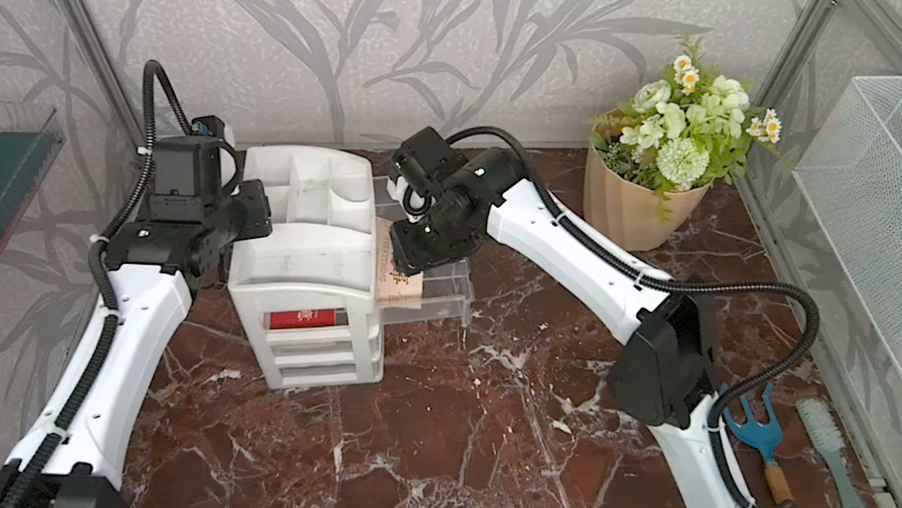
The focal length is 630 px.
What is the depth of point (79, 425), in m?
0.434
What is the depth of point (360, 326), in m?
0.803
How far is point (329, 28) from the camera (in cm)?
107.3
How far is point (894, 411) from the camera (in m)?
0.894
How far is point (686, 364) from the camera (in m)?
0.581
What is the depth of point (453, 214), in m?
0.660
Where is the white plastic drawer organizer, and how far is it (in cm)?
(305, 289), 74.2 cm
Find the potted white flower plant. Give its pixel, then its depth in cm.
(681, 133), 84.8 cm
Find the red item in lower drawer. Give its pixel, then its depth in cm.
(292, 319), 90.5 cm
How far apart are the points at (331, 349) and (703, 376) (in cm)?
48.0
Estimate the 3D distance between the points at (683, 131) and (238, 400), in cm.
72.8
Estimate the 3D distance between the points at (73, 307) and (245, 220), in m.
0.498
